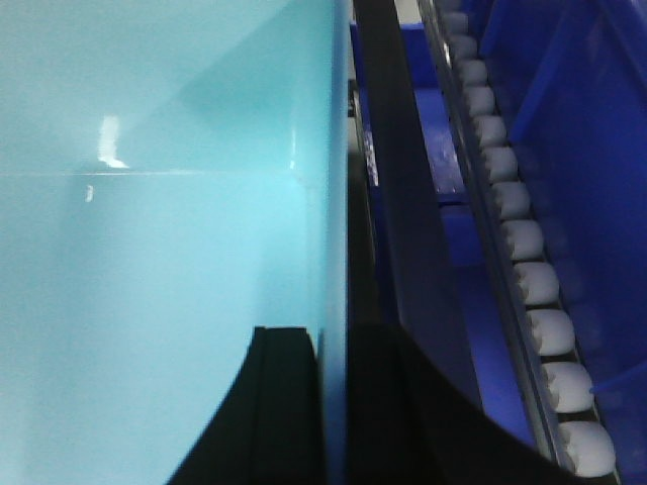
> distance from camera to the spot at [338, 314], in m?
0.102 metres
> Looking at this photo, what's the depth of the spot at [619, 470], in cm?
28.8 centimetres
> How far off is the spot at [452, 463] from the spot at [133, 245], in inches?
7.1 inches
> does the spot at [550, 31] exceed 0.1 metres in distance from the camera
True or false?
True
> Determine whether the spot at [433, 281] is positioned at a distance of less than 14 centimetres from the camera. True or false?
False
